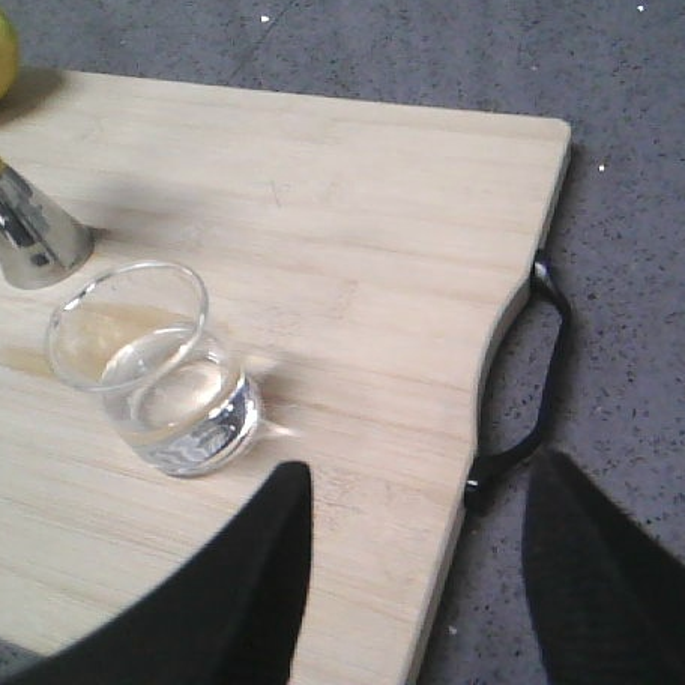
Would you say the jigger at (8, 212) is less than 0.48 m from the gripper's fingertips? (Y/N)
Y

